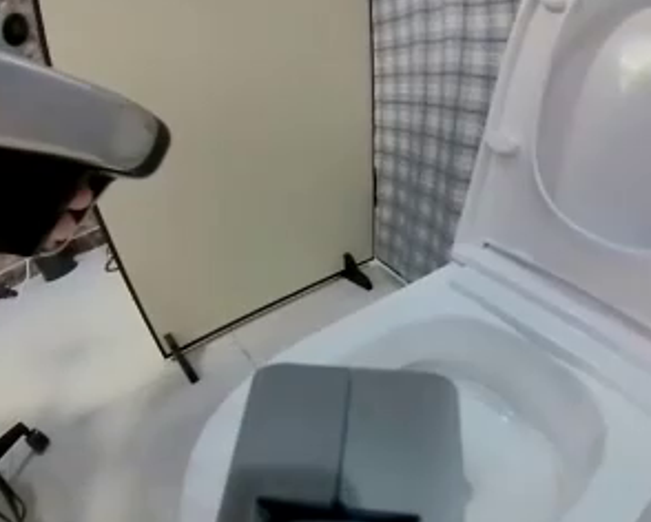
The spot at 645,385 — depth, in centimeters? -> 24
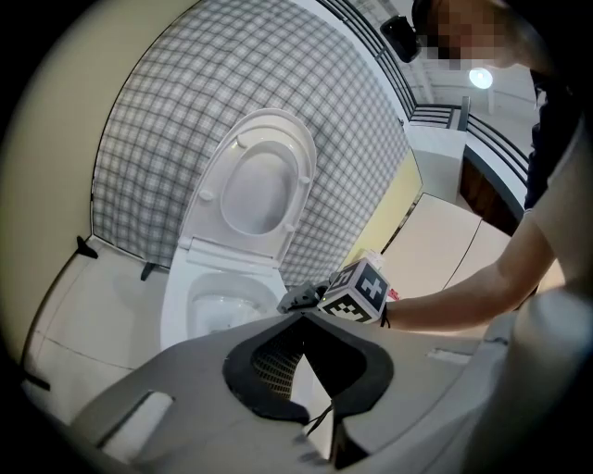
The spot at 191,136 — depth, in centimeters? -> 43
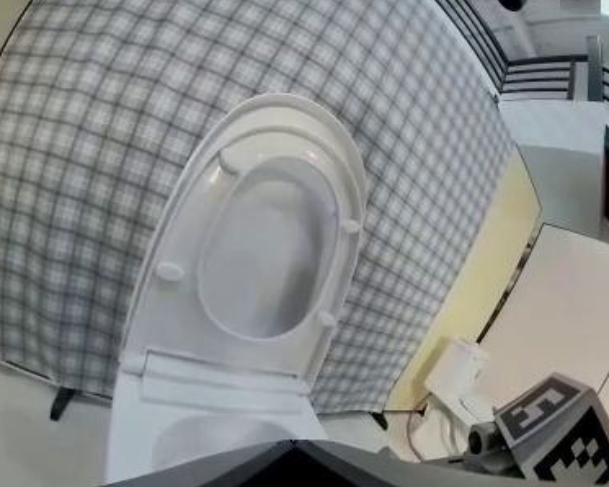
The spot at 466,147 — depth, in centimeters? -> 97
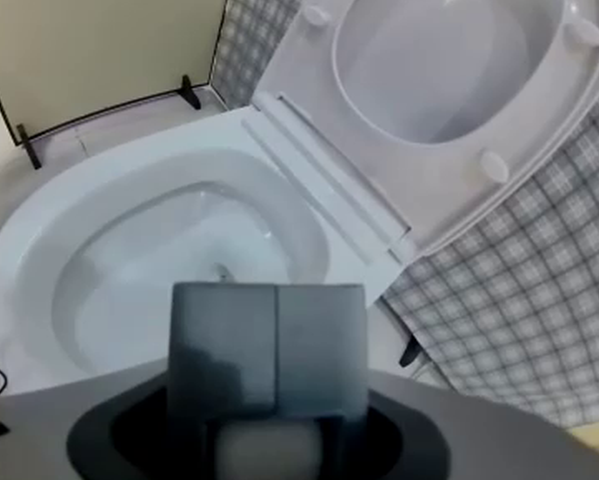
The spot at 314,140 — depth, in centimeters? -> 37
